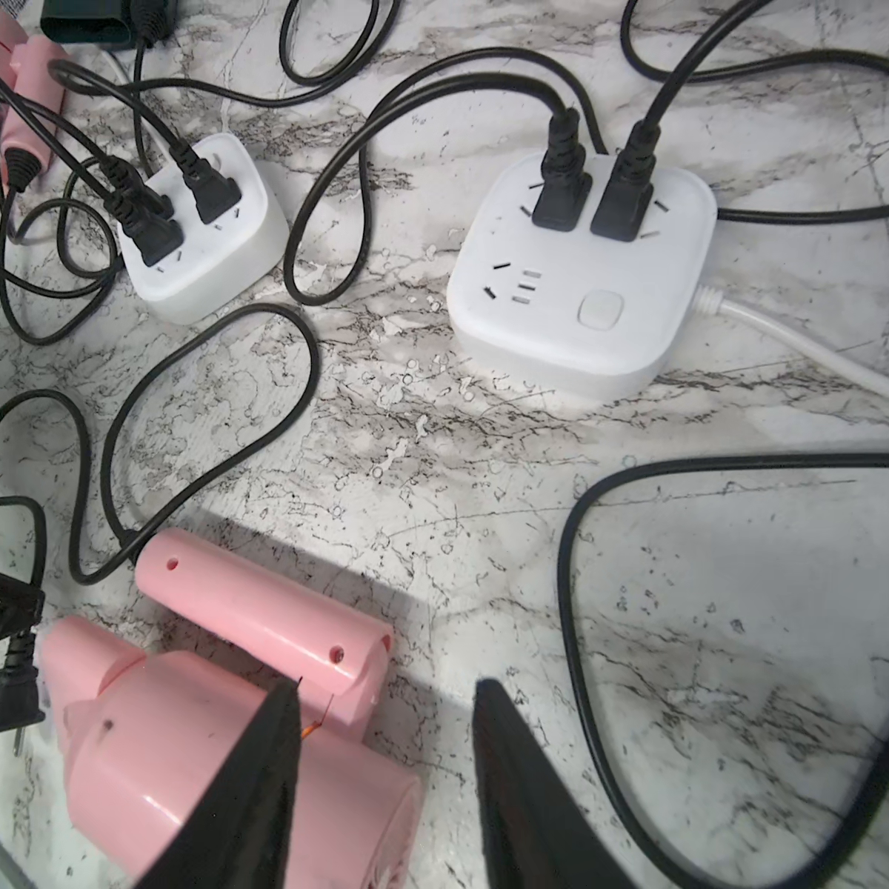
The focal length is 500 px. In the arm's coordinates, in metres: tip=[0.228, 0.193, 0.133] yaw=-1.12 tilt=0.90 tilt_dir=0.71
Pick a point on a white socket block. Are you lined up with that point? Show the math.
White socket block: pixel (230, 251)
Where the gripper would land if lowered straight down: (482, 684)
Gap right in the picture ≈ -0.123 m
Gap up in the picture ≈ 0.206 m
Picture right, in the arm's axes = (cos(yaw), sin(yaw)) = (cos(-1.12), sin(-1.12)) = (0.436, -0.900)
Picture up, in the arm's axes = (-sin(yaw), cos(yaw)) = (0.900, 0.436)
Move = gap right × picture right + gap up × picture up = -0.123 × (0.436, -0.900) + 0.206 × (0.900, 0.436) = (0.132, 0.201) m
Goal = tip + move = (0.228, 0.193) + (0.132, 0.201) = (0.360, 0.394) m
Distance to move = √(0.132² + 0.201²) = 0.240 m
Lined up (within 0.02 m)? 0.240 ≥ 0.02, so no
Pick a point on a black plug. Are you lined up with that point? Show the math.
Black plug: pixel (625, 198)
Where the gripper would land if lowered straight down: (482, 684)
Gap right in the picture ≈ 0.075 m
Gap up in the picture ≈ 0.167 m
Picture right, in the arm's axes = (cos(yaw), sin(yaw)) = (cos(-1.12), sin(-1.12)) = (0.436, -0.900)
Picture up, in the arm's axes = (-sin(yaw), cos(yaw)) = (0.900, 0.436)
Move = gap right × picture right + gap up × picture up = 0.075 × (0.436, -0.900) + 0.167 × (0.900, 0.436) = (0.183, 0.005) m
Goal = tip + move = (0.228, 0.193) + (0.183, 0.005) = (0.411, 0.198) m
Distance to move = √(0.183² + 0.005²) = 0.183 m
Lined up (within 0.02 m)? 0.183 ≥ 0.02, so no
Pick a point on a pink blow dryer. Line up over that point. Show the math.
Pink blow dryer: pixel (151, 717)
Where the gripper would land if lowered straight down: (482, 684)
Gap right in the picture ≈ -0.113 m
Gap up in the picture ≈ -0.011 m
Picture right, in the arm's axes = (cos(yaw), sin(yaw)) = (cos(-1.12), sin(-1.12)) = (0.436, -0.900)
Picture up, in the arm's axes = (-sin(yaw), cos(yaw)) = (0.900, 0.436)
Move = gap right × picture right + gap up × picture up = -0.113 × (0.436, -0.900) + (-0.011) × (0.900, 0.436) = (-0.059, 0.097) m
Goal = tip + move = (0.228, 0.193) + (-0.059, 0.097) = (0.169, 0.290) m
Distance to move = √((-0.059)² + 0.097²) = 0.114 m
Lined up to begin with (within 0.02 m)? 0.114 ≥ 0.02, so no
